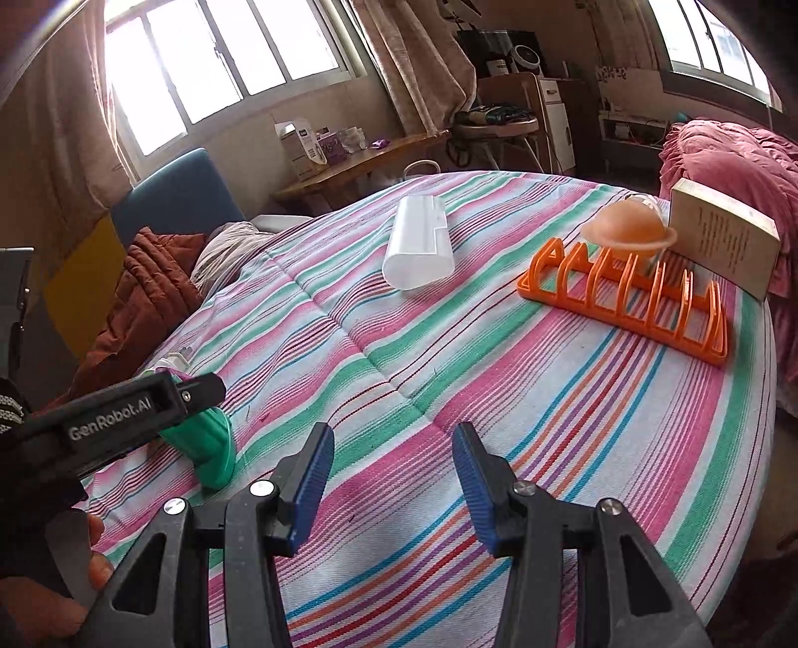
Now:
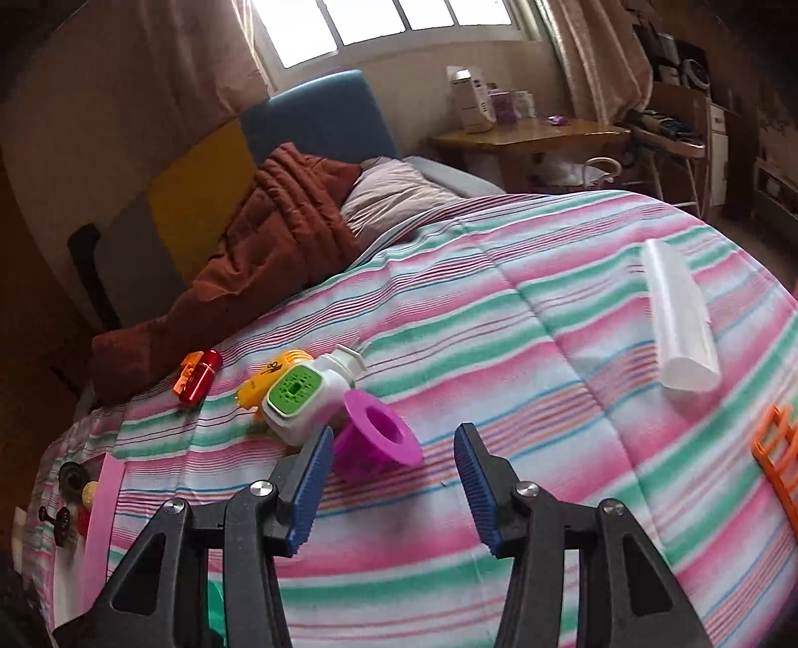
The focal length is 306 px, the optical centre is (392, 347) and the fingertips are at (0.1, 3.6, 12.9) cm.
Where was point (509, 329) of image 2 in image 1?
[283, 306]
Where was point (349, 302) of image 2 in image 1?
[189, 334]
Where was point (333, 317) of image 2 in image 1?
[179, 347]
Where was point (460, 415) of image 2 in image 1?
[242, 369]
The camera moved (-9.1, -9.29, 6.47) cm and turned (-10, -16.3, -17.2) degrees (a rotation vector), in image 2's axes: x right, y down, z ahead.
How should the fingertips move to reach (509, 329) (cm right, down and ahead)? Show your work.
In image 1: (283, 306)
Lens distortion: too large to triangulate
Depth: about 22.0 cm
Right of the camera: about 8.9 cm
Down from the camera: about -1.4 cm
From the fingertips = (right, down, depth) - fingertips = (8.9, -1.4, 22.0) - (0.1, 3.6, 12.9) = (8.8, -5.0, 9.1) cm
Would the fingertips close on that exact spot? no
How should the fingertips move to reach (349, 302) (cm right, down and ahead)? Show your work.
In image 1: (189, 334)
Lens distortion: too large to triangulate
Depth: about 31.0 cm
Right of the camera = (x - centre x) * depth / focal length = (349 - 392) * 31.0 / 306 = -4.4 cm
Down from the camera = (y - centre y) * depth / focal length = (302 - 347) * 31.0 / 306 = -4.6 cm
From the fingertips = (right, down, depth) - fingertips = (-4.4, -4.6, 31.0) - (0.1, 3.6, 12.9) = (-4.5, -8.2, 18.1) cm
Would the fingertips close on that exact spot? no
